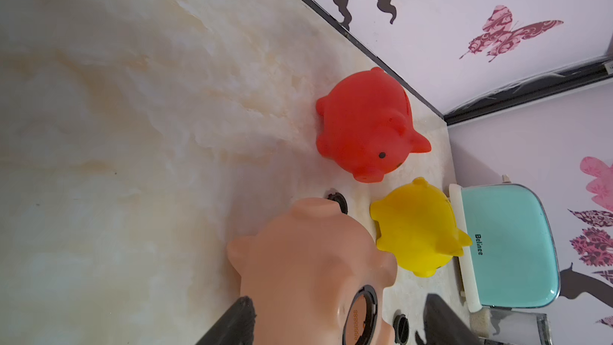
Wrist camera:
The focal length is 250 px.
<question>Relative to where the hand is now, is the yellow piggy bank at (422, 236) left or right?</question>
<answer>right</answer>
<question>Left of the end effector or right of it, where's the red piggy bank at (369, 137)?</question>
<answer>right</answer>
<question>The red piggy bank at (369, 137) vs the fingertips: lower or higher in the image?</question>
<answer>higher</answer>
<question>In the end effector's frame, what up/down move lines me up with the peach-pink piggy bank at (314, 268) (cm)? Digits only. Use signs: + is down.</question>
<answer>2.6</answer>
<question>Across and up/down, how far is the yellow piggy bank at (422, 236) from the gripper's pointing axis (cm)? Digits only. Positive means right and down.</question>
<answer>[10.8, 12.5]</answer>
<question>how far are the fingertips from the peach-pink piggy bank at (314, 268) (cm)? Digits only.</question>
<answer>5.2</answer>
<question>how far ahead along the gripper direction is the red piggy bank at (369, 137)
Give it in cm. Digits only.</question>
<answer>17.6</answer>
